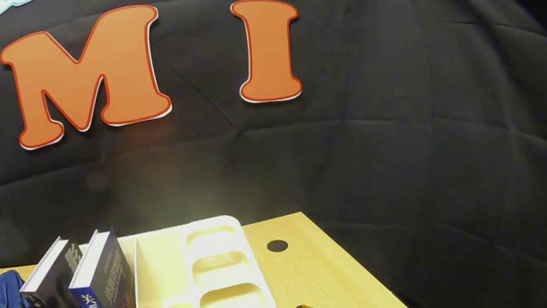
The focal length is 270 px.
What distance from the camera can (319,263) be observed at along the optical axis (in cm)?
52.3

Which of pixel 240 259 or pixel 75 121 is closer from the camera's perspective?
pixel 240 259

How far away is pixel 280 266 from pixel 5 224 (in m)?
0.735

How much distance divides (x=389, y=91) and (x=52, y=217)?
0.948m

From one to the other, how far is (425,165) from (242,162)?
488 millimetres

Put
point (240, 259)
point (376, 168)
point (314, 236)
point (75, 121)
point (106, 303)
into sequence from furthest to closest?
1. point (376, 168)
2. point (314, 236)
3. point (75, 121)
4. point (240, 259)
5. point (106, 303)

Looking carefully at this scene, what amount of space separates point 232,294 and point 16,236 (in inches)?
25.52

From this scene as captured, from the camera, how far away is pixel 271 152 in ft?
2.069

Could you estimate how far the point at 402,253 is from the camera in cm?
72.1

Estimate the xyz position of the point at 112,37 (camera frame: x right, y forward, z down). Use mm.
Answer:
(-280, 388, -274)

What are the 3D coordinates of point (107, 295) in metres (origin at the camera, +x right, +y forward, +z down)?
(-0.184, 0.209, 0.177)

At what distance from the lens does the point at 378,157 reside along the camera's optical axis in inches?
28.78

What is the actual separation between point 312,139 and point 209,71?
31.4 cm

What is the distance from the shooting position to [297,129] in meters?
0.635

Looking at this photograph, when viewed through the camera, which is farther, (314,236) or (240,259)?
(314,236)

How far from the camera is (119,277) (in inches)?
10.69

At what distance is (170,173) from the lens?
1.794ft

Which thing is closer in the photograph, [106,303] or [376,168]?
[106,303]

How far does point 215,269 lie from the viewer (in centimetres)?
32.2

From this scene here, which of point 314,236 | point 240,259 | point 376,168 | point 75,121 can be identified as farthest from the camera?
point 376,168

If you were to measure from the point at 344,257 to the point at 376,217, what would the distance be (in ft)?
0.923

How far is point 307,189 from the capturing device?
0.723 m

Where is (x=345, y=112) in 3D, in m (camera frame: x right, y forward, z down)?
(0.192, 0.671, -0.130)
